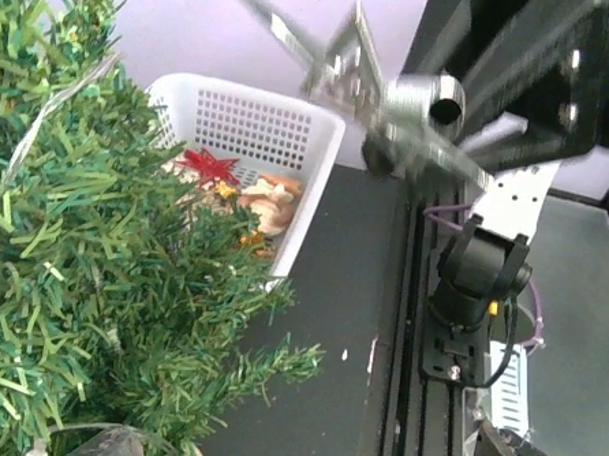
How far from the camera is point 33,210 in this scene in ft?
0.565

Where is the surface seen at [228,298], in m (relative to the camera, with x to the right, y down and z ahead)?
(-0.035, 0.033, 0.248)

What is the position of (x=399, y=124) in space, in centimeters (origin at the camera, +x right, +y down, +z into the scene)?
(2.4, -2.6, 13.7)

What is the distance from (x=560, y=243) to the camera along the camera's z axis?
30.19 inches

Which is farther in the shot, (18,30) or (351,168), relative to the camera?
(351,168)

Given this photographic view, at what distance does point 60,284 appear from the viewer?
0.669 feet

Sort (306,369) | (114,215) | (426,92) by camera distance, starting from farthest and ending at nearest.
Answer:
(306,369) > (114,215) > (426,92)

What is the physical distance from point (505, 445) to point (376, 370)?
1.682ft

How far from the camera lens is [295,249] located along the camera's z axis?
21.75 inches

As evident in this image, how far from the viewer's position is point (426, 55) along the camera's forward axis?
188 millimetres

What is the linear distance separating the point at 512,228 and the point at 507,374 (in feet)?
0.594

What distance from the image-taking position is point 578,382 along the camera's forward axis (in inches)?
23.44

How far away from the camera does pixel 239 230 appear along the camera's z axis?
26.4 cm

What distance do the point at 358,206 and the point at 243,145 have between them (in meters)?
0.189

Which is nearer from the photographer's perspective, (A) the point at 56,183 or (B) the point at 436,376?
(A) the point at 56,183

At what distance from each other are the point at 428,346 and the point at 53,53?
50.8cm

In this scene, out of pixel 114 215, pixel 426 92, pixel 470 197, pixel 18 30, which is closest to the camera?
pixel 426 92

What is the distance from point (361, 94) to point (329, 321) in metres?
0.494

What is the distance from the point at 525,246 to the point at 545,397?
188mm

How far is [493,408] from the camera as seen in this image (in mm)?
556

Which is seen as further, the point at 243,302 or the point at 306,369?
the point at 306,369

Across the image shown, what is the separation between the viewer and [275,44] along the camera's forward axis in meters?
0.807

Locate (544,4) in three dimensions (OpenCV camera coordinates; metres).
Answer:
(0.074, -0.069, 0.169)
